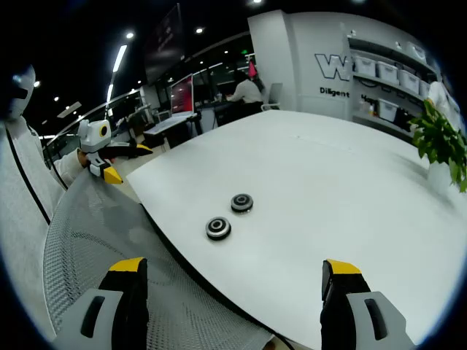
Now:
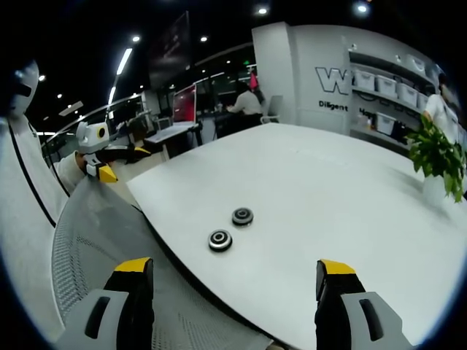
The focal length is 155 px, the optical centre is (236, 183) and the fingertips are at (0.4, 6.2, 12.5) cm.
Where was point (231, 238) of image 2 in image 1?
[229, 226]
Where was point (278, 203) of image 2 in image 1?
[278, 188]
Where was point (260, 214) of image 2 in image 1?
[259, 200]
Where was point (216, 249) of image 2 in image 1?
[214, 238]
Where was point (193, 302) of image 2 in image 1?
[192, 294]
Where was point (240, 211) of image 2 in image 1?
[239, 197]
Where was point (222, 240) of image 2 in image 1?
[220, 228]
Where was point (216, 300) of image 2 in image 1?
[215, 292]
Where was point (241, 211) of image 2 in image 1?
[240, 197]
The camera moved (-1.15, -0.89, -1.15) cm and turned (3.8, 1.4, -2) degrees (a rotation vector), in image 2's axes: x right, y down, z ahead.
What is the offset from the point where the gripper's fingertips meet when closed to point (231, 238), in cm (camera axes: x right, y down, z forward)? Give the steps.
In image 1: (229, 226)
Lens distortion: small
Without the rotation = (229, 226) rotated by (-3.8, -1.4, 2) degrees = (223, 237)
Shift in x = 223 - 231 = -8 px, too small to triangulate
Depth by eye ~ 26.3 cm
Right of the camera ~ -0.9 cm
Down from the camera ~ 9.8 cm
From the fingertips = (right, down, depth) - fingertips = (-0.9, 9.8, 26.3) - (0.4, 6.2, 12.5) = (-1.3, 3.6, 13.8) cm
Would closing now pinch that exact spot? no
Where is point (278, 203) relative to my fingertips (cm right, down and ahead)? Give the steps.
In image 1: (278, 188)
Lens distortion: small
Without the rotation = (278, 188) rotated by (-3.8, -1.4, 2) degrees = (274, 200)
Shift in x = 274 - 278 = -4 px, too small to triangulate
Depth by eye ~ 35.4 cm
Right of the camera ~ 10.0 cm
Down from the camera ~ 4.6 cm
From the fingertips = (right, down, depth) - fingertips = (10.0, 4.6, 35.4) - (0.4, 6.2, 12.5) = (9.6, -1.6, 22.9) cm
Would closing now pinch that exact spot? no
